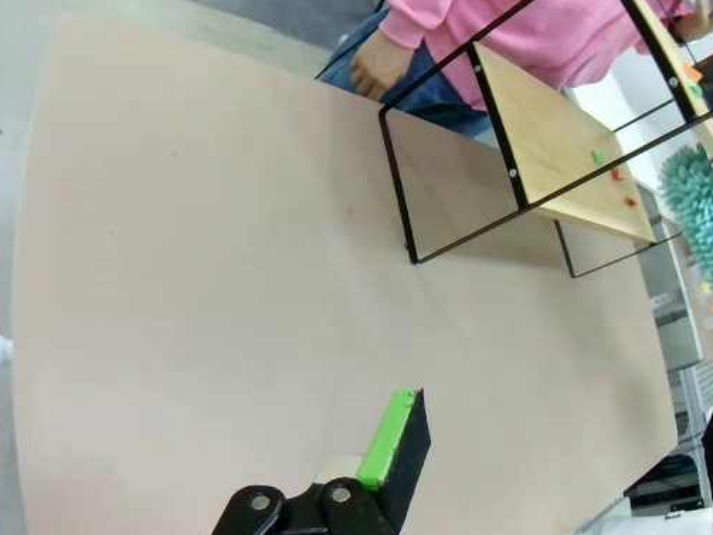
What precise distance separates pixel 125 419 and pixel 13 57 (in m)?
1.301

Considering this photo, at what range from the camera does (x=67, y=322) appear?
34.9 centimetres

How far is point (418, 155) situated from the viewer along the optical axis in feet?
2.417

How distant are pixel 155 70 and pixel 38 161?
195mm

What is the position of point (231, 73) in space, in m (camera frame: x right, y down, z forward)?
(-0.153, -0.239, 0.587)

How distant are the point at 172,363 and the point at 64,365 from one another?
10.2cm

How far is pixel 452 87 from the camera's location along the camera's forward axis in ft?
2.553

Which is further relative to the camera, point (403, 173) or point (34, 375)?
point (403, 173)

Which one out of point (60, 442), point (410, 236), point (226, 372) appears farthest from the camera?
point (410, 236)

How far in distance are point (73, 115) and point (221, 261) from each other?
206 mm

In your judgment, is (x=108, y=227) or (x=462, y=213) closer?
(x=108, y=227)

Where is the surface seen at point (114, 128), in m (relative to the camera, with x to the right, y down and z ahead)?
(-0.236, -0.136, 0.450)

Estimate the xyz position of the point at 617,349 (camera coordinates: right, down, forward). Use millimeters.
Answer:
(528, 165, 936)

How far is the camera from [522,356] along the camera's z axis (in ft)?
2.330

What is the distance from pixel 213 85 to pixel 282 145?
110mm

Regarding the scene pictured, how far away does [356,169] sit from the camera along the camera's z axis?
0.657 m

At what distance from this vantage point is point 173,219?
0.477 m

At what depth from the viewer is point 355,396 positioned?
1.754 ft

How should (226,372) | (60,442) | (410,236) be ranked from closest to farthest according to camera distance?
(60,442) → (226,372) → (410,236)

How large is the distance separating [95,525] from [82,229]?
239 millimetres

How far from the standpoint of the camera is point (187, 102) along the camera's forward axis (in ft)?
1.734

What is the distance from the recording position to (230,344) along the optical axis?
475 mm

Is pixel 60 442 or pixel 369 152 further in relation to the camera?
pixel 369 152
